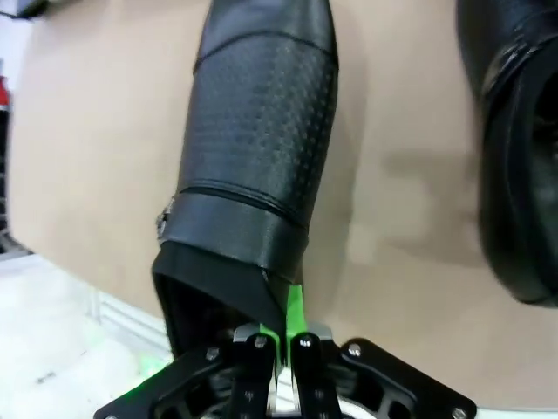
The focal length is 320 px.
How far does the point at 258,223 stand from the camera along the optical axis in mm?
114

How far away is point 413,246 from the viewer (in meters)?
0.197

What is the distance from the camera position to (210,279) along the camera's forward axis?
11.1 centimetres

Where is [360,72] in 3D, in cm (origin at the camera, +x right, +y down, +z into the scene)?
(5.5, -9.7, 19.6)

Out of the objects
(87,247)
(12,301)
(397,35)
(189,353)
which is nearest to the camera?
(189,353)

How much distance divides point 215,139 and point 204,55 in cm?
4.9

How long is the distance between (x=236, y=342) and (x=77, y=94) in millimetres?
362

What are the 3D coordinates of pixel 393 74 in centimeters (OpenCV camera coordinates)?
(7.6, -9.4, 18.8)

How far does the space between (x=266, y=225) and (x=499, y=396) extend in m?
0.239

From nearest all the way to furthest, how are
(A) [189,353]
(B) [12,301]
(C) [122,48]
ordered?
(A) [189,353] → (C) [122,48] → (B) [12,301]

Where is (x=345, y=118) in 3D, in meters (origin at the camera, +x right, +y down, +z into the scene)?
(0.045, -0.065, 0.205)

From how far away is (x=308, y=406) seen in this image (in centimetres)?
7.5

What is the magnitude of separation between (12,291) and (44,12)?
132.5 centimetres

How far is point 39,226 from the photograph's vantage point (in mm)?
369

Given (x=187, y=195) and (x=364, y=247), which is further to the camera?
(x=364, y=247)

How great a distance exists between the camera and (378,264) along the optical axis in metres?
0.208

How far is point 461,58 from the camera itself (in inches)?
6.65

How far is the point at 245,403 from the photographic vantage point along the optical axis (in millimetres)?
75

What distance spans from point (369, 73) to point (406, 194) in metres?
0.085

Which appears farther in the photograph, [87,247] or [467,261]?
[87,247]

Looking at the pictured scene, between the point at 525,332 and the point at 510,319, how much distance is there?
2.0cm

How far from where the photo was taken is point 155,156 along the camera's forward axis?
26.8cm

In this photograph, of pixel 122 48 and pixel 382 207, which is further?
pixel 122 48
